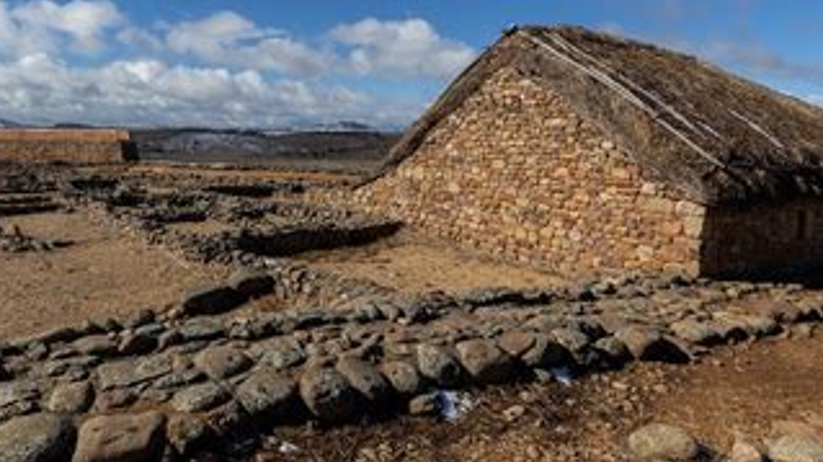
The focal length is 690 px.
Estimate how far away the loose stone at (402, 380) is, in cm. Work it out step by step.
Edge pixels: (392, 361), (413, 395)
Physical size: about 33.2 cm
Size in the image = sqrt((413 - 392)^2 + (395 - 361)^2) = 40 px
Depth = focal length * physical size / size in the image = 690 * 33.2 / 40 = 572.7 cm
